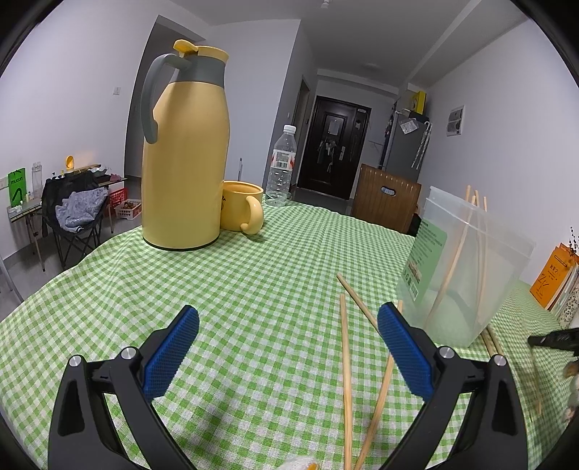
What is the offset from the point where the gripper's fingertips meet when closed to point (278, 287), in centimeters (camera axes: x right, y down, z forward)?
(-1.1, 2.3, 16.0)

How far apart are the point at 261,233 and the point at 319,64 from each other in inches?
179.63

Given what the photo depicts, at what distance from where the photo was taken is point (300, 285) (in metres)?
0.305

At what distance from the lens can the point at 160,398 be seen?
119 millimetres

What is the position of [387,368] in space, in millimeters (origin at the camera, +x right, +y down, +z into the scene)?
(104, 130, 189)

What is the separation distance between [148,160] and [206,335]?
245 mm

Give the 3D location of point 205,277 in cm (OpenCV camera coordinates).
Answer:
(-10.7, 4.3, 27.5)

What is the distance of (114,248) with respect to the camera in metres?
0.274

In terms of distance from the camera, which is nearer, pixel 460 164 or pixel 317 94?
pixel 460 164

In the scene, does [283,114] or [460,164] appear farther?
[283,114]

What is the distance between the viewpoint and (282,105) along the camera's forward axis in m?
2.449

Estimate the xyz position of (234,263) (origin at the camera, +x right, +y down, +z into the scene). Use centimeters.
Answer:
(-7.7, 2.8, 32.0)

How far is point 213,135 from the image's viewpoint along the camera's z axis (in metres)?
0.272

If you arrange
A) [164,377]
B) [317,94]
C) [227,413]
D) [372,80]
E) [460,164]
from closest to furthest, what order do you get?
[164,377]
[227,413]
[460,164]
[372,80]
[317,94]

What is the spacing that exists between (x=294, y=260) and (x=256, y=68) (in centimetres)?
289.2

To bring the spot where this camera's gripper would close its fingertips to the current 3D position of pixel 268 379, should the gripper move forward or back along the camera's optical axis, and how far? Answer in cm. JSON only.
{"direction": "forward", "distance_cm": 3.5}

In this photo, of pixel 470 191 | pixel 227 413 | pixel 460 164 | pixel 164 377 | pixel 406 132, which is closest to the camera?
pixel 164 377

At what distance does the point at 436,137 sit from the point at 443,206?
2.880 m

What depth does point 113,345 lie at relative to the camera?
0.450ft

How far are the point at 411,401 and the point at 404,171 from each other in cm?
316.9

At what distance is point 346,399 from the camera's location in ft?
0.498

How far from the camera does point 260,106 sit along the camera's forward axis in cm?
234.8

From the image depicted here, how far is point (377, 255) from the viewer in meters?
0.456

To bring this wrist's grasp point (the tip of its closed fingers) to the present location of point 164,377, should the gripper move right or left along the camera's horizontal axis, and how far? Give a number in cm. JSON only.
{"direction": "left", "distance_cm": 4.7}

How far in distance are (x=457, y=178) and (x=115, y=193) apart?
3544 mm

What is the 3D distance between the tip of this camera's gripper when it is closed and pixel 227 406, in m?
0.101

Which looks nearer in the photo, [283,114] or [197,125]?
[197,125]
